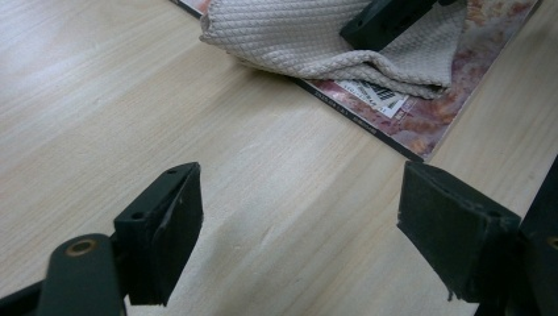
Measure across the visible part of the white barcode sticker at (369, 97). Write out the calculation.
Real size ≈ 3.1 cm
Edges: (342, 88), (400, 107)
Apparent size = √((400 - 342)² + (107 - 88)²) = 61 px
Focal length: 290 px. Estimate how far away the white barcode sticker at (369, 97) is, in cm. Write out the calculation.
Distance from the camera = focal length × real size / apparent size = 290 × 3.1 / 61 = 14.7 cm
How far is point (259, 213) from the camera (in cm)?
12.8
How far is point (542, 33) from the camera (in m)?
0.18
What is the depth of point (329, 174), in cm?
13.7
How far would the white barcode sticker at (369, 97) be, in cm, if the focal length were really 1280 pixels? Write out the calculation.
Distance from the camera = focal length × real size / apparent size = 1280 × 3.1 / 61 = 65.0 cm
